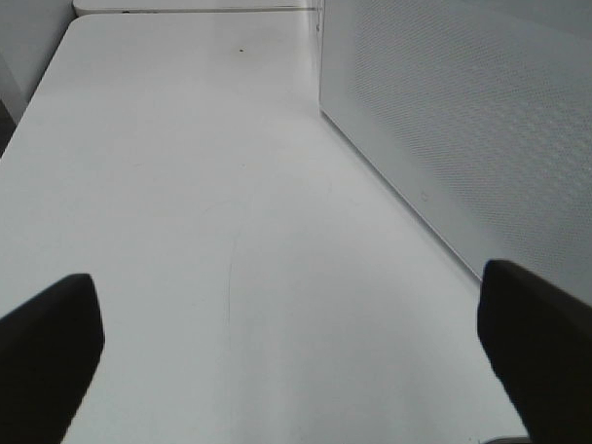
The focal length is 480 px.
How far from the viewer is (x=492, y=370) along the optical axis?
0.36m

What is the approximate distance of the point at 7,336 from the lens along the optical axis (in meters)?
0.09

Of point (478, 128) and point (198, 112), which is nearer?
point (478, 128)

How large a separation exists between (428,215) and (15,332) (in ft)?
1.27

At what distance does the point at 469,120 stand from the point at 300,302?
0.626ft

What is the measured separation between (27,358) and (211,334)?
29.5cm

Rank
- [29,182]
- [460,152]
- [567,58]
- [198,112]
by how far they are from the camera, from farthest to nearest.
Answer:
[198,112] > [29,182] > [460,152] > [567,58]

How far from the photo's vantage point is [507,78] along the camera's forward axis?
0.970 feet

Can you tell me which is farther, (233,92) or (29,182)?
(233,92)

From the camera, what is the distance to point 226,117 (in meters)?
0.54

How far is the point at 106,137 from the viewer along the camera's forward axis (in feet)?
1.71

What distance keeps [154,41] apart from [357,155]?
33.6 centimetres

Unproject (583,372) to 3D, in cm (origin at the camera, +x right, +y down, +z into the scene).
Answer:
(5.0, 2.6, 8.6)

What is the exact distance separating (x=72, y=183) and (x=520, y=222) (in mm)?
405

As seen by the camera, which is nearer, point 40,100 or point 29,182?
point 29,182

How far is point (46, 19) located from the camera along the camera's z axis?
2.010 feet

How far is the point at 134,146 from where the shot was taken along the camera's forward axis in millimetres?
511

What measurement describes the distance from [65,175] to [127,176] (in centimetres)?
6.2

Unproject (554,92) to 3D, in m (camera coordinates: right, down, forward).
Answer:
(0.146, -0.073, 0.272)

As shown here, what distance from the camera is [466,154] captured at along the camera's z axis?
356 millimetres

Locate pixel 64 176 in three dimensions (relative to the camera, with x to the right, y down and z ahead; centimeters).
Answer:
(-23.3, -4.6, 48.4)

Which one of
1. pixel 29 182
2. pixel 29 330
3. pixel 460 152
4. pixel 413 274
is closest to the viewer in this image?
pixel 29 330

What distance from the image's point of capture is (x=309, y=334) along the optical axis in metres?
0.38
